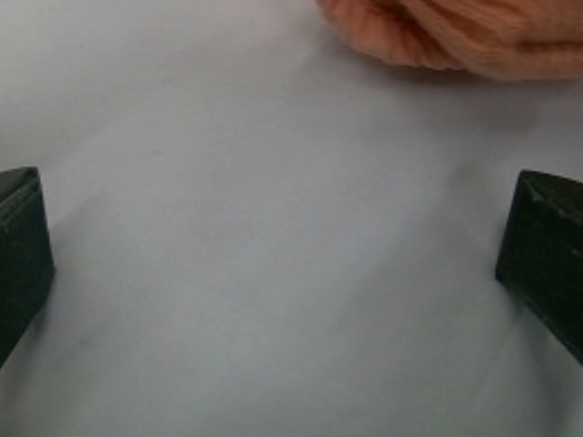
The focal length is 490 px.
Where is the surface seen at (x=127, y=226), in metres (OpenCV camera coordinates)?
(-0.034, 0.002, 0.099)

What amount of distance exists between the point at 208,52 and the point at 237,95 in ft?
0.05

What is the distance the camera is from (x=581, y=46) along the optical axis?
100 mm

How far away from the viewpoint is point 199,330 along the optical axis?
0.09 metres

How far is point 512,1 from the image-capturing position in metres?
0.09

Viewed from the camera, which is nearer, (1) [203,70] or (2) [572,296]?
(2) [572,296]

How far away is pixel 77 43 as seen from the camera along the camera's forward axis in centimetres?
11.4

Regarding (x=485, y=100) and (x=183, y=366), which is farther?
(x=485, y=100)

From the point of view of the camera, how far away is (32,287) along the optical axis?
0.08 m

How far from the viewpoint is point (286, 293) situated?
0.10m

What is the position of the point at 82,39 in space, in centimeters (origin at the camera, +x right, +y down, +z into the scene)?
(-5.2, -4.4, 11.5)

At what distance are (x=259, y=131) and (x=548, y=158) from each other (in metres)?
0.07

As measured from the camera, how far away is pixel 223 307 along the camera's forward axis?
9.6cm

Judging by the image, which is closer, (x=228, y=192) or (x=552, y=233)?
(x=552, y=233)

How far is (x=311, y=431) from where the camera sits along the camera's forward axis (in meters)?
0.09

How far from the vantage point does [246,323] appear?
0.10 m

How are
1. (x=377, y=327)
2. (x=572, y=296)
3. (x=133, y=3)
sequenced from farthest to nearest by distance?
(x=133, y=3), (x=377, y=327), (x=572, y=296)

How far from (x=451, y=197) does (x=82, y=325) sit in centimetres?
8.2

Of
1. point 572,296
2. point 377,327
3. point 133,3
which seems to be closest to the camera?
point 572,296

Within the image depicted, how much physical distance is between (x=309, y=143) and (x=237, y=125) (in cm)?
1.7

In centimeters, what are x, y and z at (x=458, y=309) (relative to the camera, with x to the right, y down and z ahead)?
(3.3, 1.8, 10.1)

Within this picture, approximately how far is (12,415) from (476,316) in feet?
0.29
